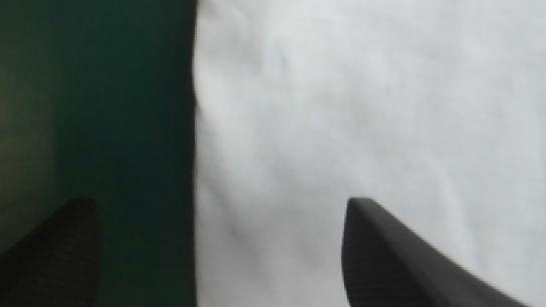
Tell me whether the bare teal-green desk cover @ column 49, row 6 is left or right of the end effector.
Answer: I'm going with left.
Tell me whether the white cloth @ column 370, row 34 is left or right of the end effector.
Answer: I'm going with right.
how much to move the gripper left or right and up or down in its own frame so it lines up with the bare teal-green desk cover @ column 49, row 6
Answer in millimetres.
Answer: Move the gripper 47 mm left and 49 mm up.
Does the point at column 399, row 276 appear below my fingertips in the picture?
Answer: Yes.
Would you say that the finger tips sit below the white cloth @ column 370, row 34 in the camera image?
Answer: Yes.
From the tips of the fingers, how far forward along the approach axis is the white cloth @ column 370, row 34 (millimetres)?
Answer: Approx. 36 mm.
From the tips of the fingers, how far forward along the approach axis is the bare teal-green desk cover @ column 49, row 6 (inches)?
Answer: Looks like 1.3 in.
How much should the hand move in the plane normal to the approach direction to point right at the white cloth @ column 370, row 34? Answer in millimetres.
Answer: The alignment correction needed for the white cloth @ column 370, row 34 in the end effector's frame is 41 mm right and 40 mm up.
